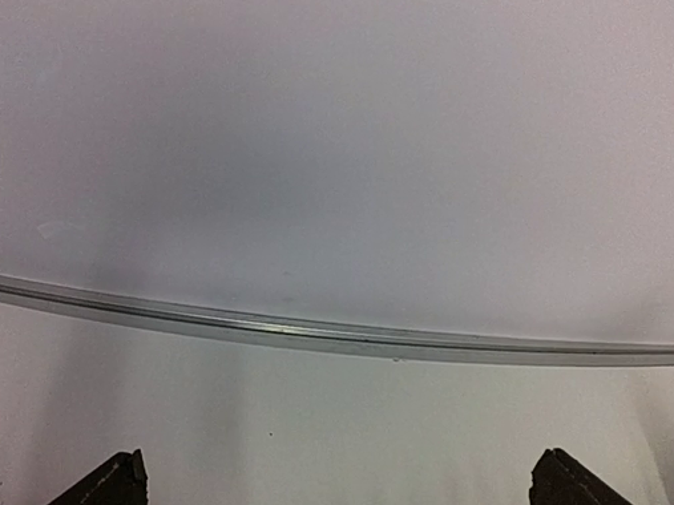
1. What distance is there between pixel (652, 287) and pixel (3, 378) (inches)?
Roughly 27.5 in.
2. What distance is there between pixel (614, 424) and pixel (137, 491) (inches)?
Roughly 20.7 in.
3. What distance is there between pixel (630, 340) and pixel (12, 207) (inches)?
Roughly 30.4 in.
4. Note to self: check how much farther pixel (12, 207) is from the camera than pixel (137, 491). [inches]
I'd say 9.0 in.
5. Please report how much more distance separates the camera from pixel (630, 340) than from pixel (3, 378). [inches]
10.8 in, approximately.
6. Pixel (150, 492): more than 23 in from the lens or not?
no
